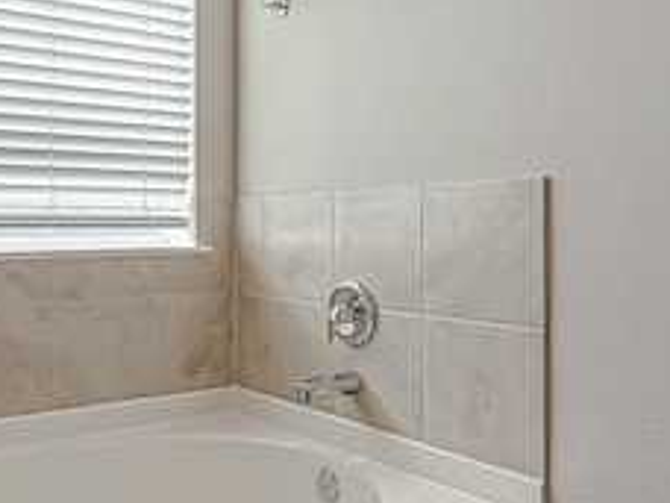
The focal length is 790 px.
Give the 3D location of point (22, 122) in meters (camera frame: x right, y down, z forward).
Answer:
(-0.83, -0.34, 1.96)

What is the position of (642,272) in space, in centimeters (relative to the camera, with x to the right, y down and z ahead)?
(52, 3, 147)

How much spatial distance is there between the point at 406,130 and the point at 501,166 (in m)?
0.26

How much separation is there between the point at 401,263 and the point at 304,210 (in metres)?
0.38

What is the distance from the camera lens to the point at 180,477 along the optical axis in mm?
2058

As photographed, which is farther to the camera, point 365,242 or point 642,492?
point 365,242

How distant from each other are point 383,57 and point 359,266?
50 centimetres

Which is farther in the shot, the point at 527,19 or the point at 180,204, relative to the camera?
the point at 180,204

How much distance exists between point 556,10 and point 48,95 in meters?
1.25

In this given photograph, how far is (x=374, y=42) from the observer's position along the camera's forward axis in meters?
1.91

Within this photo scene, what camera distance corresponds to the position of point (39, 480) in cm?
185

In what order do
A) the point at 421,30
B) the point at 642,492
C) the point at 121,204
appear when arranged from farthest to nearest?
the point at 121,204 > the point at 421,30 > the point at 642,492

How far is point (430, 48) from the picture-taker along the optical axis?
1787 mm

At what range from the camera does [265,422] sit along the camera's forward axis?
2.26 m

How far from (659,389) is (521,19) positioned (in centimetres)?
74

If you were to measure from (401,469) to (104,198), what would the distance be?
1.06m

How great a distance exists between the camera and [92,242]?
2.12m

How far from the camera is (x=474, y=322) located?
68.1 inches

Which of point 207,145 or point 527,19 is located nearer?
point 527,19

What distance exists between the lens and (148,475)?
2.02 meters

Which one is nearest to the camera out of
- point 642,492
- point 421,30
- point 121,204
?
point 642,492

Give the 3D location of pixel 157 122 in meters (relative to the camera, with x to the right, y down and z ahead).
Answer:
(-0.53, -0.38, 2.23)

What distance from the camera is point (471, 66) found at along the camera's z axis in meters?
1.71
